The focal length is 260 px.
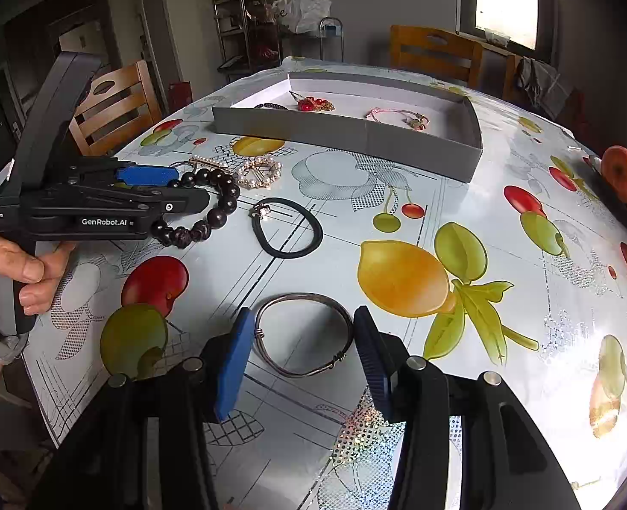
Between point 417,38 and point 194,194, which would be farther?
point 417,38

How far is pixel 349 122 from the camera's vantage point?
21.1 cm

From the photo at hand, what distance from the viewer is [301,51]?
118.0 cm

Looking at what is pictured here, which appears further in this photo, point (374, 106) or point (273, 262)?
point (374, 106)

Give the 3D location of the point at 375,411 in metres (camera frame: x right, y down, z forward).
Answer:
(0.029, 0.070, 0.101)

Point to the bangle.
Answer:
(305, 334)

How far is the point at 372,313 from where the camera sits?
0.133m

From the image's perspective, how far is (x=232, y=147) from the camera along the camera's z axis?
0.260 m

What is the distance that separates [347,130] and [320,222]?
0.102m

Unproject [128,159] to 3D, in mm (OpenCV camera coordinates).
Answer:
(-254, -132, 281)

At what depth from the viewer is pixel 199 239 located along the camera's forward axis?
0.167 metres

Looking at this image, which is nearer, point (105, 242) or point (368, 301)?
point (368, 301)

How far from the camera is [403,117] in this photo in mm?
294

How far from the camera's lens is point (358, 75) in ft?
1.075

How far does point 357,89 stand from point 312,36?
36.54 inches

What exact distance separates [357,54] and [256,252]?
140.1 cm

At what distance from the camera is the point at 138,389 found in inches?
2.49

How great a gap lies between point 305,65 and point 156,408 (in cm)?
72.2
